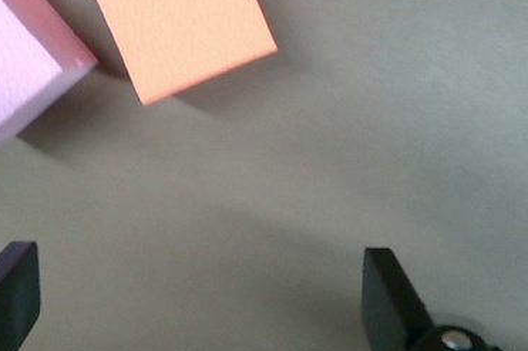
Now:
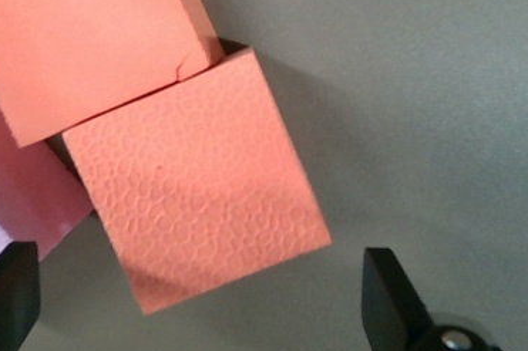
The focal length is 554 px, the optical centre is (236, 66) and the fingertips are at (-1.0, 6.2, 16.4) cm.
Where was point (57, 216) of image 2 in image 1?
[73, 54]
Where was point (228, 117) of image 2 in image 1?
out of view
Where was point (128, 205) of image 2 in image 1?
[132, 22]
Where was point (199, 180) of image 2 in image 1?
[183, 3]
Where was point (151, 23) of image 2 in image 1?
out of view
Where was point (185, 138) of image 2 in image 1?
out of view
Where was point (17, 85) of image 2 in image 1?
out of view
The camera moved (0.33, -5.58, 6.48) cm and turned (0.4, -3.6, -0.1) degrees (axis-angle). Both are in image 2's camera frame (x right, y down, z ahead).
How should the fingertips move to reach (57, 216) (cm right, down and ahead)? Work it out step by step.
Match in image 1: (73, 54)
Lens distortion: small
With the camera's turn undone = (73, 54) rotated by (-0.4, 3.6, 0.1) degrees = (110, 58)
Shift in y = 58 - 216 = -158 px
Pixels from centre = 58 - 66 = -8 px
Depth = (focal length * move down - pixels from centre * move ahead) / shift = (554 * (-5.58) - (-8) * 6.48) / (-158) = (-3091.32 - (-51.84)) / (-158) = -3039.48 / (-158) = 19.2 cm
Right of the camera = (x - centre x) * depth / focal length = (57 - 236) * 19.2 / 554 = -6.2 cm
Down from the camera = (y - centre y) * depth / focal length = (216 - 66) * 19.2 / 554 = 5.2 cm
From the fingertips = (right, down, depth) - fingertips = (-6.2, 5.2, 19.2) - (-1.0, 6.2, 16.4) = (-5.2, -1.0, 2.8) cm
Is that point where the fingertips would close? no
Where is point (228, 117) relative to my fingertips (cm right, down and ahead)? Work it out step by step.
Match in image 1: out of view, so can't triangulate
Estimated depth ≈ 15.6 cm
Right of the camera = (x - centre x) * depth / focal length = (228 - 236) * 15.6 / 554 = -0.2 cm
Down from the camera = (y - centre y) * depth / focal length = (117 - 66) * 15.6 / 554 = 1.4 cm
From the fingertips = (right, down, depth) - fingertips = (-0.2, 1.4, 15.6) - (-1.0, 6.2, 16.4) = (0.8, -4.8, -0.8) cm
Is that point where the fingertips would close? no
